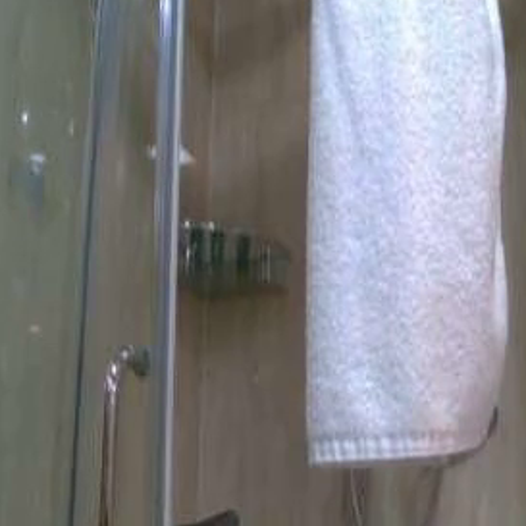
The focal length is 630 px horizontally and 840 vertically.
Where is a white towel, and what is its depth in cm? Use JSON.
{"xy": [409, 299], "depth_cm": 47.3}
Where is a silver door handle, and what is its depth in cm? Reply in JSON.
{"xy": [130, 357], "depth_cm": 54.9}
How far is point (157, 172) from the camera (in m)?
0.586
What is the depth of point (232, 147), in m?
1.513
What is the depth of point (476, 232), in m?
0.498
